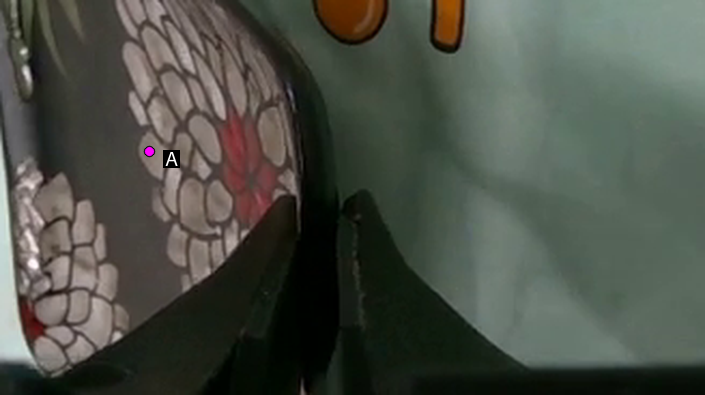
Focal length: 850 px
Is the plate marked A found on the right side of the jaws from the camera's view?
no

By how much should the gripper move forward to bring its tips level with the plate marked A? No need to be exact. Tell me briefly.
Roughly 5 cm ahead of the tips.

